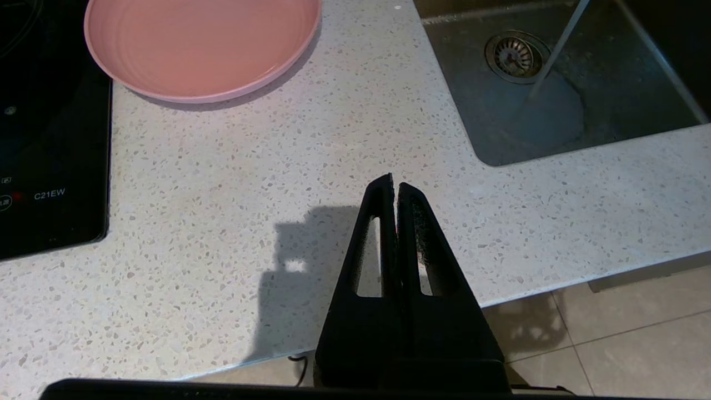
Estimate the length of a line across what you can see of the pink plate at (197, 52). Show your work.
Actual size ~ 17.9 cm
Edge pixels: (89, 52), (303, 52)
Size in pixels = 303 - 89 = 214 px
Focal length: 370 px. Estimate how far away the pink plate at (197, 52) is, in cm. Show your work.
Depth = focal length * actual size / size in pixels = 370 * 17.9 / 214 = 30.9 cm
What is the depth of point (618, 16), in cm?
64.8
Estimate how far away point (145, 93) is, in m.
0.296
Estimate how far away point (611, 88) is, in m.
0.609
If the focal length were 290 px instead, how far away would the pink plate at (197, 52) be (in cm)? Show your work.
Depth = focal length * actual size / size in pixels = 290 * 17.9 / 214 = 24.3 cm
